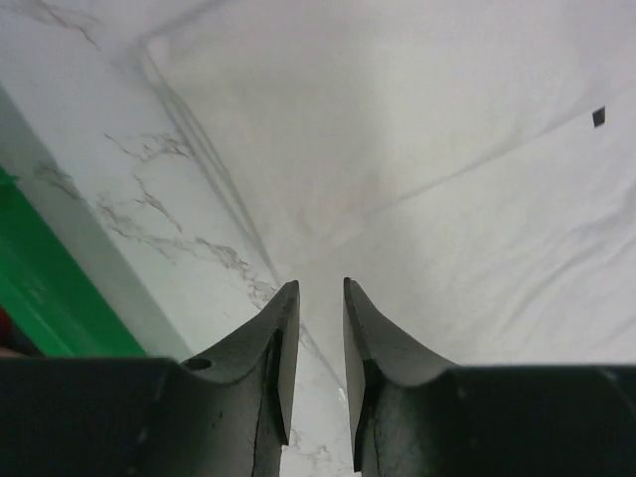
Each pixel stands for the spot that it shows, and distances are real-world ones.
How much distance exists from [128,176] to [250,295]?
0.092 metres

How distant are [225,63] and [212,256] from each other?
0.332 ft

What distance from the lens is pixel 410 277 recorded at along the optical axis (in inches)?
9.48

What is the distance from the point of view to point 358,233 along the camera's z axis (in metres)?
0.226

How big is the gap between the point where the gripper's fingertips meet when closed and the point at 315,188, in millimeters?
79

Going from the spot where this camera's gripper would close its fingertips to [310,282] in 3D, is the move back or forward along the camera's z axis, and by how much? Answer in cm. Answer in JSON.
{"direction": "forward", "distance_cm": 8.3}

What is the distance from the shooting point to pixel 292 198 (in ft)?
0.701

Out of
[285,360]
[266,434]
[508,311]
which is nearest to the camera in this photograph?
[266,434]

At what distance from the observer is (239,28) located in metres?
0.182

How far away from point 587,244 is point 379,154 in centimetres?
15.5

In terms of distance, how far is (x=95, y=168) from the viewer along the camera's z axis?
194 millimetres

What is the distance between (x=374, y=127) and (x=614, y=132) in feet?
0.477

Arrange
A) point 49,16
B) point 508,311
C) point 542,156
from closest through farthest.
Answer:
point 49,16, point 542,156, point 508,311

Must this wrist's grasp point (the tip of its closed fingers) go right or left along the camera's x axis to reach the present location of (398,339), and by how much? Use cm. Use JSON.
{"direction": "right", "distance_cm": 1.9}

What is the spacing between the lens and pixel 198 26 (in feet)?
0.588

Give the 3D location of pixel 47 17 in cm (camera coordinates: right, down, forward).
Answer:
(-12.2, -9.8, 17.0)

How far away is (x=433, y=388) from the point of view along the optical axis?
0.115 ft

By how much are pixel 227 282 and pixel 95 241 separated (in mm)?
73

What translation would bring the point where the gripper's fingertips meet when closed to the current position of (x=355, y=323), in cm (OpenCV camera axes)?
(1.0, 0.3, -4.8)

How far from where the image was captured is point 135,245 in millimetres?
211

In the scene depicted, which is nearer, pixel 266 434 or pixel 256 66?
pixel 266 434

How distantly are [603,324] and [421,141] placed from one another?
0.197m

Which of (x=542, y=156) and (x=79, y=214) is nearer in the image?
(x=79, y=214)

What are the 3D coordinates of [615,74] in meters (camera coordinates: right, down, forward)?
(0.162, -0.092, 0.214)

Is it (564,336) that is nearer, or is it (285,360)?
(285,360)

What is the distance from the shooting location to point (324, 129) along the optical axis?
0.203 metres

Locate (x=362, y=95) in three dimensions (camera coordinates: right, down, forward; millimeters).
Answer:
(20, -74, 200)
